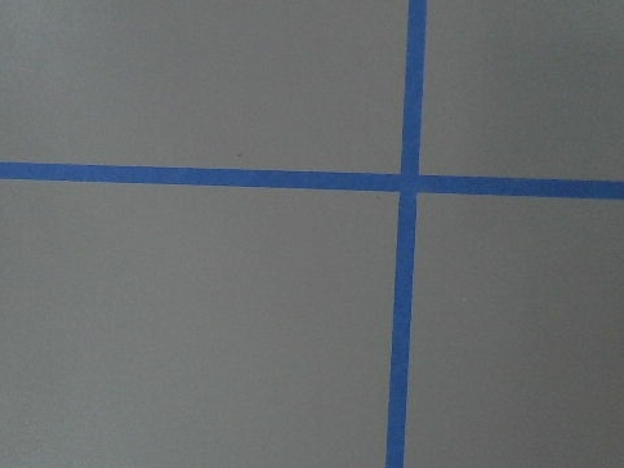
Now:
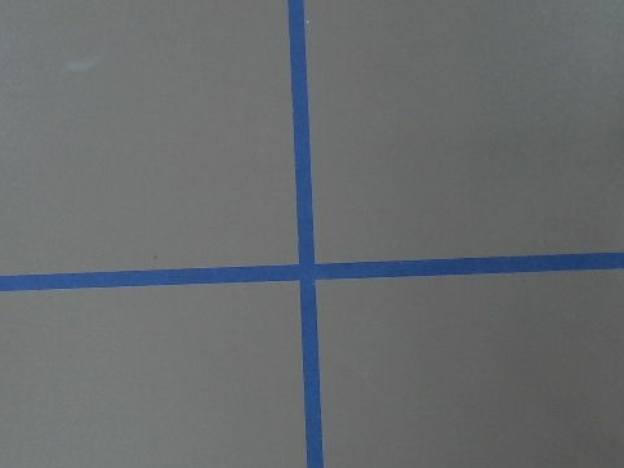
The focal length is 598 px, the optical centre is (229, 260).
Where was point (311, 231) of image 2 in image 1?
[417, 138]
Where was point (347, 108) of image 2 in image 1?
[471, 1]
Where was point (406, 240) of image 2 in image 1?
[524, 155]
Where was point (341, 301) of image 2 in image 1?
[443, 218]
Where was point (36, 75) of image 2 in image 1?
out of view
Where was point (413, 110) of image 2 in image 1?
[546, 8]
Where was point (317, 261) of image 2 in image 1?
[421, 172]
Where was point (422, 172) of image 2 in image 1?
[549, 80]
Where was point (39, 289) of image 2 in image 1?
[109, 181]
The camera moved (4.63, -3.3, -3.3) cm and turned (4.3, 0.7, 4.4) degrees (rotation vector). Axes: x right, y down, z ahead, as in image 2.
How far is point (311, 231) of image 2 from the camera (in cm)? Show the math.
Match in image 1: (417, 138)
Lens distortion: small
Without the rotation = (417, 138) rotated by (-4.3, -0.7, -4.4) degrees = (399, 171)
Parallax in x = 399 - 311 = 88 px
Pixels from centre = 399 - 229 = 170 px
Depth = (focal length * move right - pixels from centre * move ahead) / parallax = (598 * 4.63 - 170 * (-3.3)) / 88 = (2768.74 - (-561)) / 88 = 3329.74 / 88 = 37.8 cm
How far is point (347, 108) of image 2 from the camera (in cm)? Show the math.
Match in image 1: (471, 1)
Lens distortion: small
Without the rotation = (471, 1) rotated by (-4.3, -0.7, -4.4) degrees = (437, 37)
Parallax in x = 437 - 347 = 90 px
Pixels from centre = 437 - 229 = 208 px
Depth = (focal length * move right - pixels from centre * move ahead) / parallax = (598 * 4.63 - 208 * (-3.3)) / 90 = (2768.74 - (-686.4)) / 90 = 3455.14 / 90 = 38.4 cm
